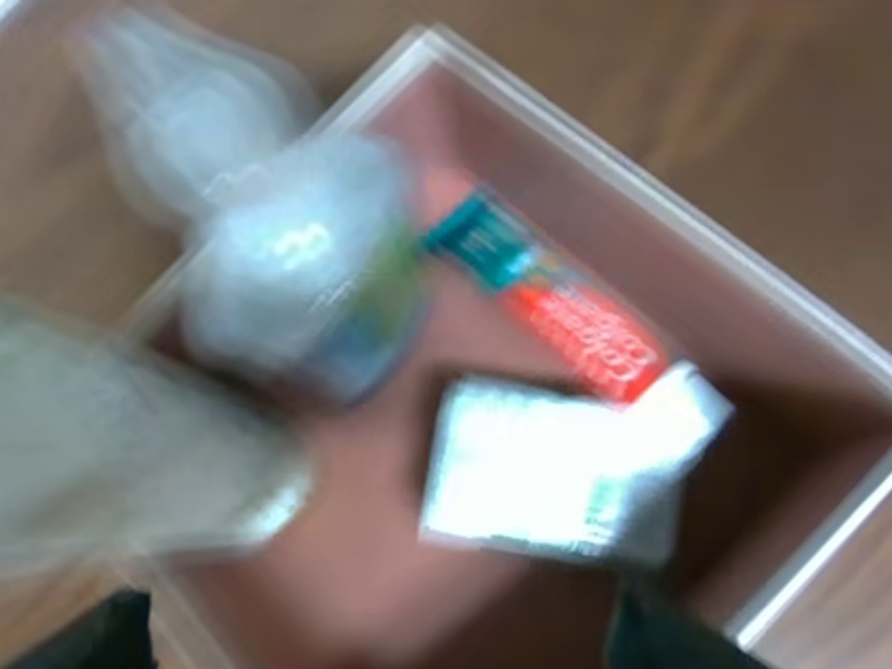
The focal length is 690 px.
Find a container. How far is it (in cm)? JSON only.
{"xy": [867, 360], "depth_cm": 17.4}
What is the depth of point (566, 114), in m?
0.305
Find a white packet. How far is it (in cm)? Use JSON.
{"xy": [552, 474], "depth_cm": 24.3}
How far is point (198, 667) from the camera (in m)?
0.197
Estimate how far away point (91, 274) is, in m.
0.339
